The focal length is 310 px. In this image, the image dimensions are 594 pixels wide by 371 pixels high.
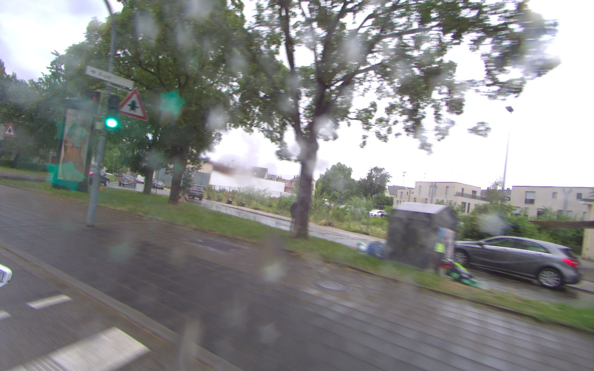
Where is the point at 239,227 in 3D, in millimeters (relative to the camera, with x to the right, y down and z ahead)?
(-2062, 1142, 10720)

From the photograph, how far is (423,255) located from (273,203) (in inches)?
1916

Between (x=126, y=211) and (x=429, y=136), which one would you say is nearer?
(x=429, y=136)

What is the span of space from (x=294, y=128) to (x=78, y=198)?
9.26 meters

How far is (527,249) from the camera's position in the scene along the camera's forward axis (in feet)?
33.9

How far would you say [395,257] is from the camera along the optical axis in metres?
7.97

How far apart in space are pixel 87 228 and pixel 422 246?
808 cm

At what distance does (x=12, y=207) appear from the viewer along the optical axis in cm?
886

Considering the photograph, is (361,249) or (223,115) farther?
(223,115)

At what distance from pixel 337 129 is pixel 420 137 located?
12.5 feet

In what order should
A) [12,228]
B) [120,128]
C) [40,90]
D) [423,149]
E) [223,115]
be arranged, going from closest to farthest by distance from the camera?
1. [12,228]
2. [423,149]
3. [223,115]
4. [120,128]
5. [40,90]

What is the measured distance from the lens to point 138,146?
72.7 feet

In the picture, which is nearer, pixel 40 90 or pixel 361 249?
pixel 361 249

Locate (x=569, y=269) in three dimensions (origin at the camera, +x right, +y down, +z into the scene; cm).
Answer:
(839, 224, 945)

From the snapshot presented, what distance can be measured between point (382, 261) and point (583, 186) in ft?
201

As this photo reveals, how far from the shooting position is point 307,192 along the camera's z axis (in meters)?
9.29

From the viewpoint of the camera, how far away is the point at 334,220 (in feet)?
75.2

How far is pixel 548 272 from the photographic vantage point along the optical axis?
32.6 ft

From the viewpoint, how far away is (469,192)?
224 feet

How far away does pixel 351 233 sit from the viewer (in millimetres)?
19413

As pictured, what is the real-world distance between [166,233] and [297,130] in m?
4.65

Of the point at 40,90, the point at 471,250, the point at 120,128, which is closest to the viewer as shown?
the point at 471,250

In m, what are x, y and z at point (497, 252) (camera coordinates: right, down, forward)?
(7.05, 2.00, 10.80)
